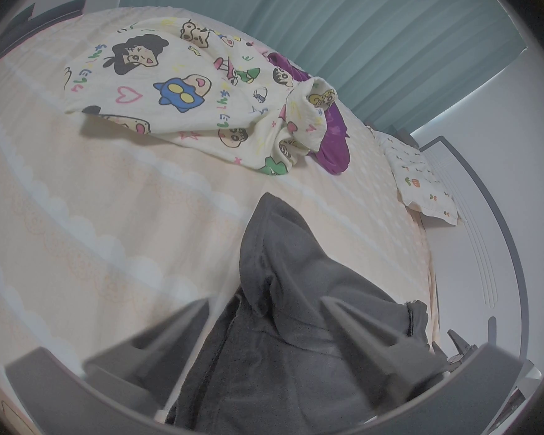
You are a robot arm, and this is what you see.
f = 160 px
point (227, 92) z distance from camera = 15 centimeters.
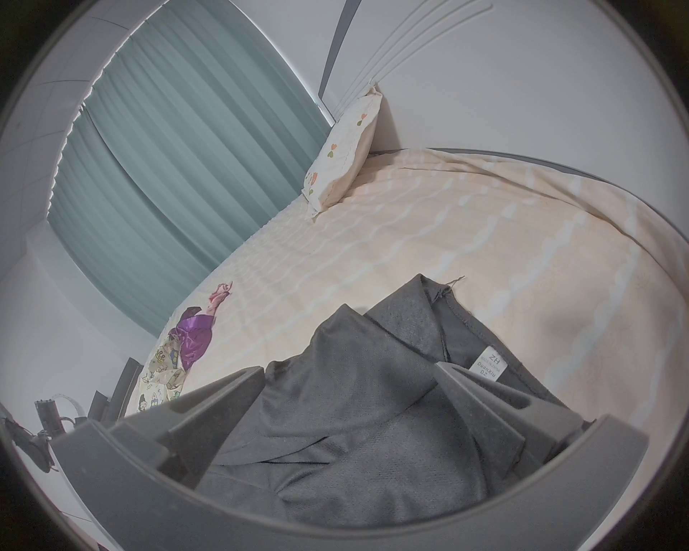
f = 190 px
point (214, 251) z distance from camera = 148 centimeters.
